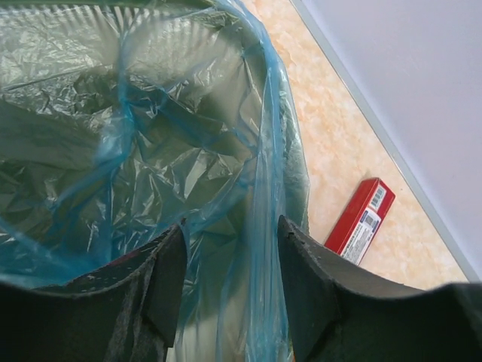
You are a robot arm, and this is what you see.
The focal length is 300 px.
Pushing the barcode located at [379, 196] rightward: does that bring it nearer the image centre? no
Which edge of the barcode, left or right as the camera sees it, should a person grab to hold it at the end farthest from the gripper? right
